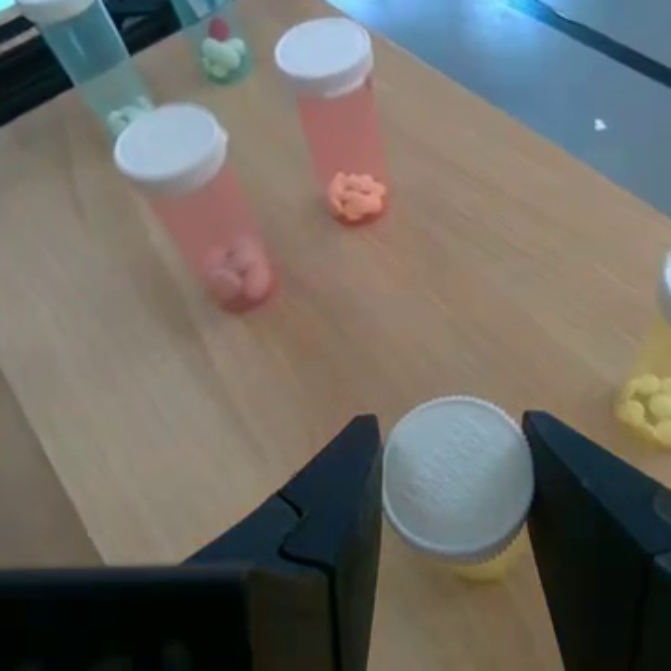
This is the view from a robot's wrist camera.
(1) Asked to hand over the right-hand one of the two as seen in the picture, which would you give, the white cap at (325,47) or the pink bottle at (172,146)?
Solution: the white cap
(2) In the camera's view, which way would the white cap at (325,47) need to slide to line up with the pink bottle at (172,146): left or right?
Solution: left
